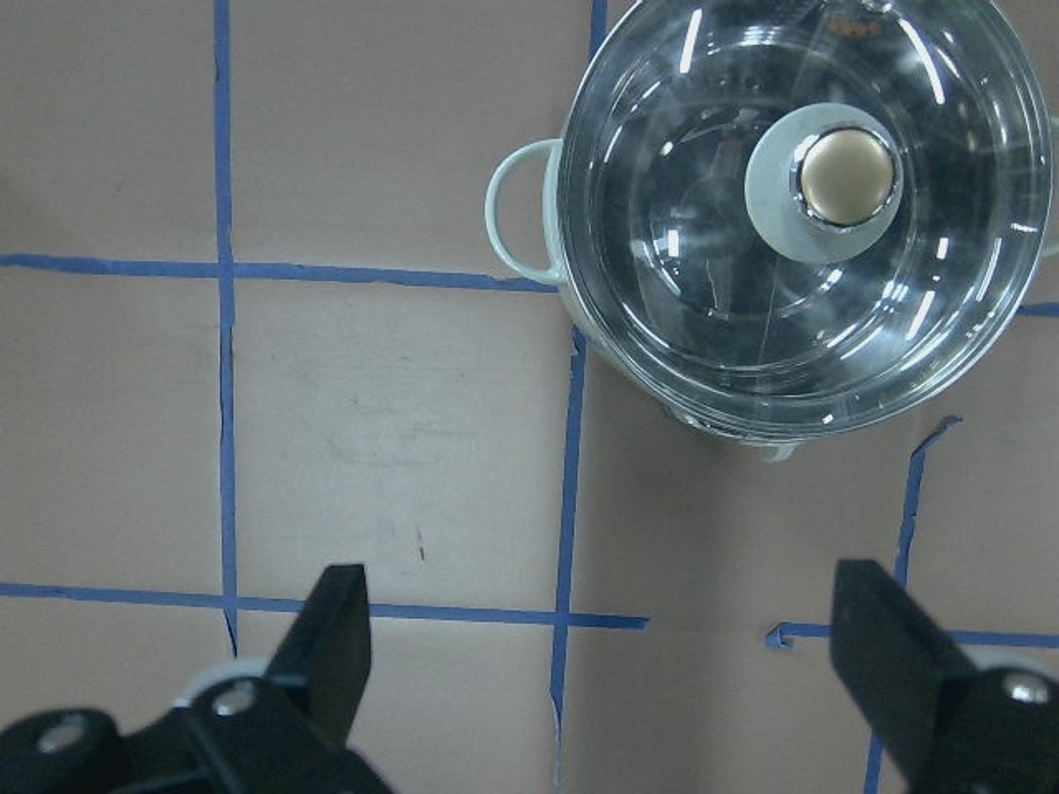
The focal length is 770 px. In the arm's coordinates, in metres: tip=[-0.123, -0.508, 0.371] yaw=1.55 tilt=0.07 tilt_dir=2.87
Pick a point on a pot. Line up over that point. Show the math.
Pot: at (662, 356)
Where the gripper would land: (563, 376)
Offset right in the picture ~ 0.051 m
Offset up in the picture ~ 0.023 m
Picture right, in the arm's axes = (cos(yaw), sin(yaw)) = (cos(1.55), sin(1.55)) = (0.021, 1.000)
Picture up, in the arm's axes = (-sin(yaw), cos(yaw)) = (-1.000, 0.021)
Move = offset right * picture right + offset up * picture up = 0.051 * (0.021, 1.000) + 0.023 * (-1.000, 0.021) = (-0.022, 0.051) m
New position = tip + move = (-0.123, -0.508) + (-0.022, 0.051) = (-0.145, -0.457) m
Distance to move = sqrt((-0.022)**2 + 0.051**2) = 0.056 m
Lined up to begin with (within 0.02 m)? 0.056 >= 0.02, so no
